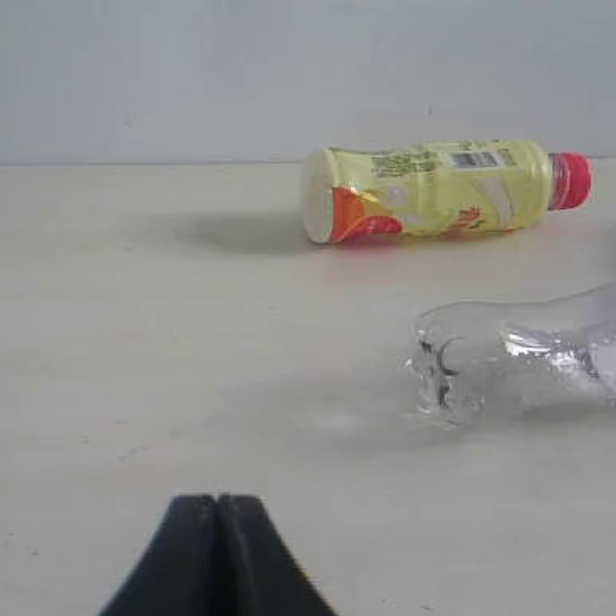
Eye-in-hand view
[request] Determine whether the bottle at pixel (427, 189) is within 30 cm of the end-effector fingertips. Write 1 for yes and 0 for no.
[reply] 0
